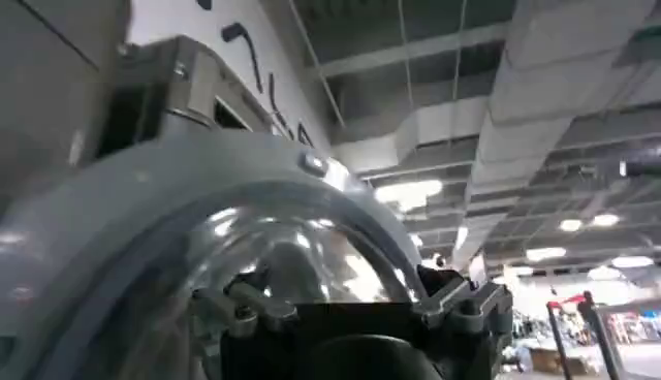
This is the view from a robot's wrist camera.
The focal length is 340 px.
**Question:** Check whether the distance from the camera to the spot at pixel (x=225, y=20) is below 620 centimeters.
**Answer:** Yes

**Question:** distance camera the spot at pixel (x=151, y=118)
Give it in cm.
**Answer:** Around 39.2 centimeters.

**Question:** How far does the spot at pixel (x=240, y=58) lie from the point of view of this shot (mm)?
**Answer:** Looks like 2682 millimeters.

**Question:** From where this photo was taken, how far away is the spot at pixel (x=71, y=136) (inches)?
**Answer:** Its depth is about 11.9 inches.

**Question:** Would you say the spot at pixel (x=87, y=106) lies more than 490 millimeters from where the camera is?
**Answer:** No

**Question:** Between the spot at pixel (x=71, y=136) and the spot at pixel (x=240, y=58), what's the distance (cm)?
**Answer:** I'd say 263.6 centimeters.

